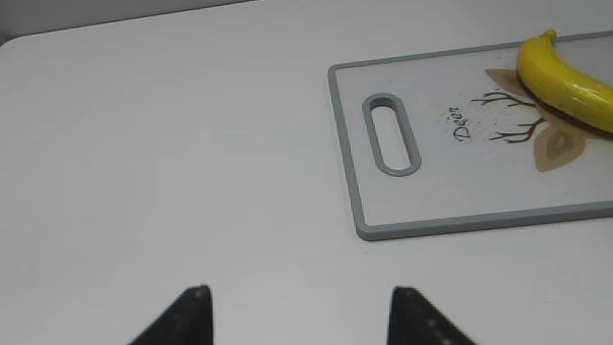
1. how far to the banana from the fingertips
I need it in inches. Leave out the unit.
16.4
